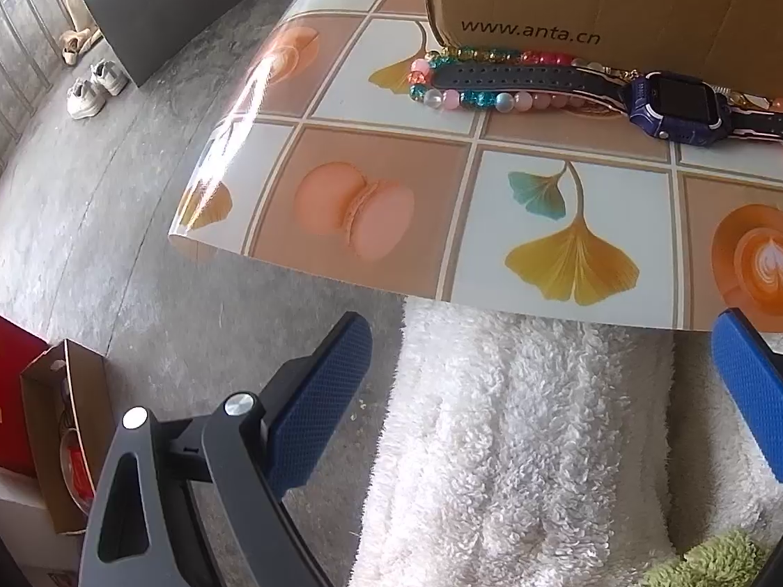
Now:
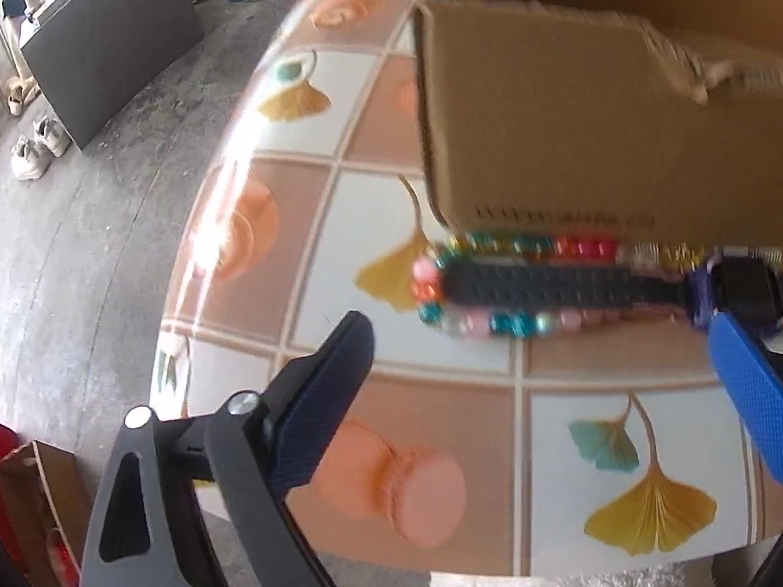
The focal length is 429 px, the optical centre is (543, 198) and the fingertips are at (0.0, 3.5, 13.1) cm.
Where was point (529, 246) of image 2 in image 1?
[501, 54]
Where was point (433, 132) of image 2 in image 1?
out of view
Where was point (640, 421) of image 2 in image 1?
[572, 182]
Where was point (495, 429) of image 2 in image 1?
[448, 172]
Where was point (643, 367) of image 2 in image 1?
[582, 144]
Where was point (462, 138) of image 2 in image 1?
out of view
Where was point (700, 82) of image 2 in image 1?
out of view
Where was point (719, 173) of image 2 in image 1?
out of view
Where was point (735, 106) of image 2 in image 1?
out of view
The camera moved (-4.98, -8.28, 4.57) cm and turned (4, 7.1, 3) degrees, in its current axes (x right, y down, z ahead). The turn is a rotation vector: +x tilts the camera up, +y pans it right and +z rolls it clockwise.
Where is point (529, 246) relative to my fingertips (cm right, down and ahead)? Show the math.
Match in image 1: (501, 54)
Lens distortion: small
Corrected for the turn = (501, 54) rotated by (-4, -7.1, -3) degrees = (441, 88)
Shift in y = 88 − 246 = -158 px
Pixels from centre = 88 − 198 = -110 px
Depth = (focal length × move down − pixels from centre × move ahead) ÷ shift = (429 × (-8.28) − (-110) × 4.57) ÷ (-158) = (-3552.12 − (-502.7)) ÷ (-158) = -3049.42 ÷ (-158) = 19.3 cm
Right of the camera = (x − centre x) × depth ÷ focal length = (529 − 543) × 19.3 ÷ 429 = -0.6 cm
Down from the camera = (y − centre y) × depth ÷ focal length = (246 − 198) × 19.3 ÷ 429 = 2.2 cm
Offset = (right, down, depth) − fingertips = (-0.6, 2.2, 19.3) − (0.0, 3.5, 13.1) = (-0.6, -1.3, 6.2) cm
Between the fingers? no
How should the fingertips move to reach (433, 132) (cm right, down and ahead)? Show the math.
Match in image 1: out of view, so can't triangulate
Depth by eye ≈ 13.9 cm
Right of the camera = (x − centre x) × depth ÷ focal length = (433 − 543) × 13.9 ÷ 429 = -3.6 cm
Down from the camera = (y − centre y) × depth ÷ focal length = (132 − 198) × 13.9 ÷ 429 = -2.1 cm
Offset = (right, down, depth) − fingertips = (-3.6, -2.1, 13.9) − (0.0, 3.5, 13.1) = (-3.6, -5.6, 0.8) cm
Between the fingers? no
